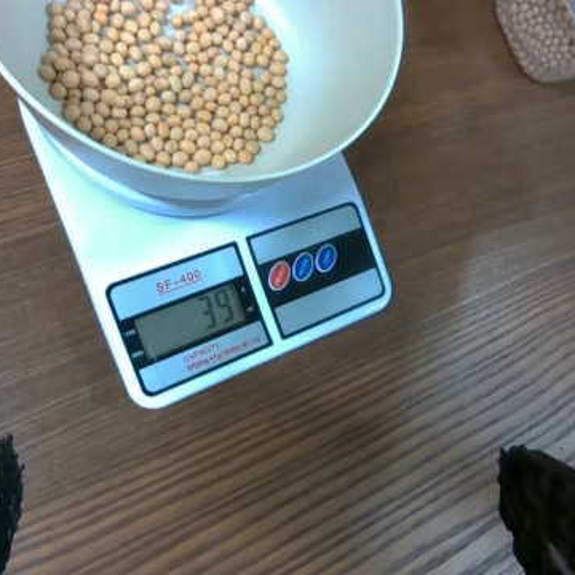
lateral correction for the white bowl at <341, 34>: right
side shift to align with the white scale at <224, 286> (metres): left 0.02
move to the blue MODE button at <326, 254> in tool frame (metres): right 0.03, down 0.03, forward 0.19
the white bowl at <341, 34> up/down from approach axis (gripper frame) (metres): up 0.07
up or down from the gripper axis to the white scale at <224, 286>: down
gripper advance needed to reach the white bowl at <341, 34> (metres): 0.20
